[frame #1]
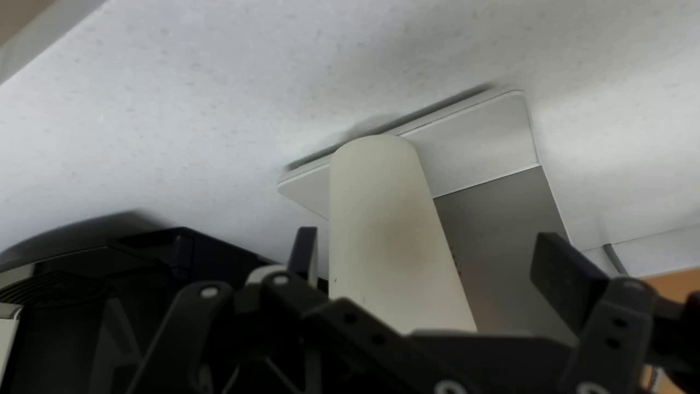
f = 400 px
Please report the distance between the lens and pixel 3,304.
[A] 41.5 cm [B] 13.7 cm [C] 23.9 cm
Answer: [A] 41.5 cm
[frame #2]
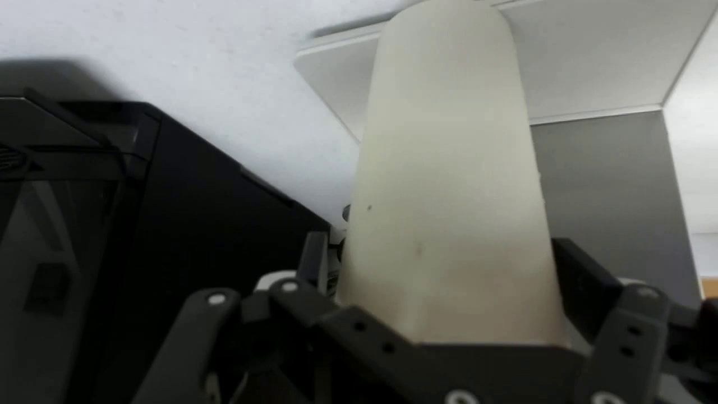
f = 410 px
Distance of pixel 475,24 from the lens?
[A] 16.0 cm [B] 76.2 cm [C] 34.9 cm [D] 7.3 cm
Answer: [A] 16.0 cm
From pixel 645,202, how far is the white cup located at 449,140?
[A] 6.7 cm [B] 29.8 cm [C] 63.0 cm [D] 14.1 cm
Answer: [D] 14.1 cm
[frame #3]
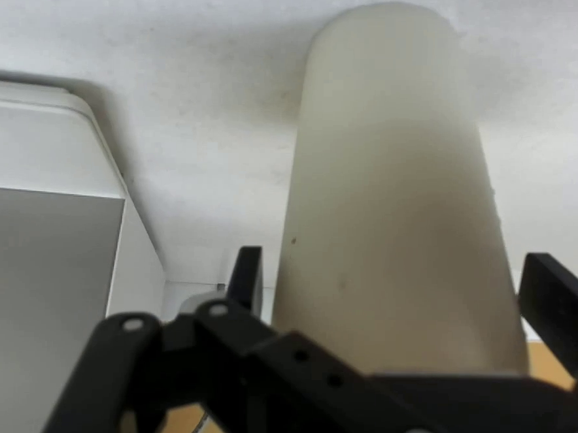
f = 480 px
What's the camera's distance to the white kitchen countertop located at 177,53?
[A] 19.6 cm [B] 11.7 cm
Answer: [A] 19.6 cm
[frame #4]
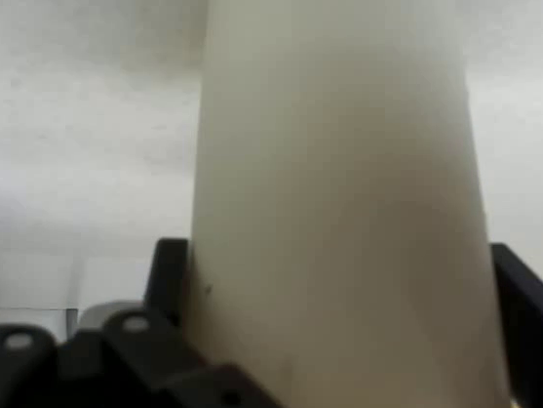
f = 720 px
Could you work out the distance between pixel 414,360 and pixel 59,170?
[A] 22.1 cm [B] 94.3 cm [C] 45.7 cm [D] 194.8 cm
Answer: [A] 22.1 cm
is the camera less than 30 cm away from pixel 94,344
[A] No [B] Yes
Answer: [B] Yes
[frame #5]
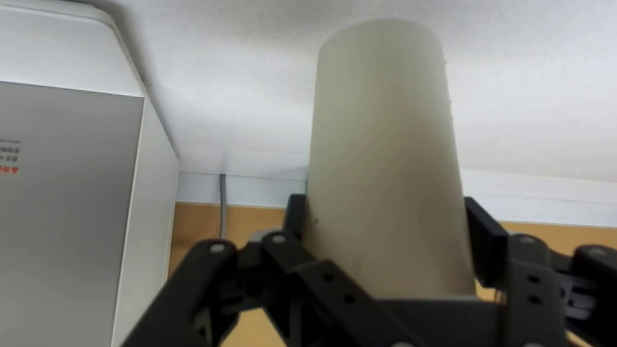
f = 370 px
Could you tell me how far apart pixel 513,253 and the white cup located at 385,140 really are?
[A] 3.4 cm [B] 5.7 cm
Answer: [B] 5.7 cm
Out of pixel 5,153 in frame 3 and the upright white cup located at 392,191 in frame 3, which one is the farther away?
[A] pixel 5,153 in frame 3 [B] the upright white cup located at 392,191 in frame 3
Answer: [A] pixel 5,153 in frame 3
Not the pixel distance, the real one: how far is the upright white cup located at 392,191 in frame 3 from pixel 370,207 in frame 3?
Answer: 0.8 cm.
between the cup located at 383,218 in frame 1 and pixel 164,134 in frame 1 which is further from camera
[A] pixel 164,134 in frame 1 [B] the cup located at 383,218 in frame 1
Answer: [A] pixel 164,134 in frame 1
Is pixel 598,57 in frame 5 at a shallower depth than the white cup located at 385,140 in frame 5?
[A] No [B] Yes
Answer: [A] No
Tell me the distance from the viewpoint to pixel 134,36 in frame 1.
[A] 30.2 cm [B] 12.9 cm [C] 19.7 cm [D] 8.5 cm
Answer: [C] 19.7 cm
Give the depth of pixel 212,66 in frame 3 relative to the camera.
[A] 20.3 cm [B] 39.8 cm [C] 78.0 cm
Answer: [A] 20.3 cm
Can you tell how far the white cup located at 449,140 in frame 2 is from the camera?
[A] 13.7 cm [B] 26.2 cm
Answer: [A] 13.7 cm
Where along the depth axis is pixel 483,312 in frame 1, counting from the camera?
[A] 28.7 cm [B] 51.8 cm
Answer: [A] 28.7 cm
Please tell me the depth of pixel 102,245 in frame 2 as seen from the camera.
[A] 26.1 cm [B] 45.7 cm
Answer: [A] 26.1 cm
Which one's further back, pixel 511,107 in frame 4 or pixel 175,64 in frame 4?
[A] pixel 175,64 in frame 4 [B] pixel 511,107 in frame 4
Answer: [B] pixel 511,107 in frame 4
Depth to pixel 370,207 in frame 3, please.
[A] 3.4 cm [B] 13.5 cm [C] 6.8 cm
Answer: [B] 13.5 cm
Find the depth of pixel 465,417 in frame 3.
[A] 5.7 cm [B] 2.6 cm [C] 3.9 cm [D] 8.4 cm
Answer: [D] 8.4 cm
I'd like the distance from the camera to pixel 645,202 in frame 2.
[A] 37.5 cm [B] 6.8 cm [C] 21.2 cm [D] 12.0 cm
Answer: [C] 21.2 cm
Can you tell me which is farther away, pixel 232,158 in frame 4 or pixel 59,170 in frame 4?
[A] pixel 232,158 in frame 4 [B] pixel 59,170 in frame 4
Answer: [B] pixel 59,170 in frame 4
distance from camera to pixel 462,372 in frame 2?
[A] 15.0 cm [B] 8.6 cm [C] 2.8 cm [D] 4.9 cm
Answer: [B] 8.6 cm
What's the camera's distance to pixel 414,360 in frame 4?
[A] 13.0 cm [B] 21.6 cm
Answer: [A] 13.0 cm
